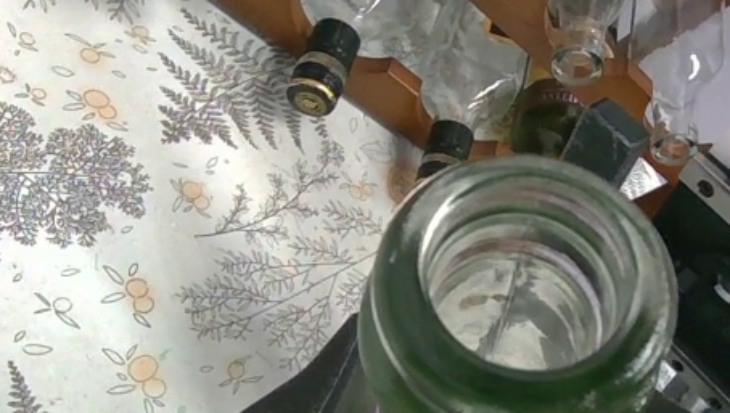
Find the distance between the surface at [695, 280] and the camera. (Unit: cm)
22.3cm
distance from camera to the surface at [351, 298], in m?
0.403m
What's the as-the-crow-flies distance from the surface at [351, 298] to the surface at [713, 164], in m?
0.239m
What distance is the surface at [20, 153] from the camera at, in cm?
32.9cm
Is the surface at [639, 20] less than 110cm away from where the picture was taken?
Yes
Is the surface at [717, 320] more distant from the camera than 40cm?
No
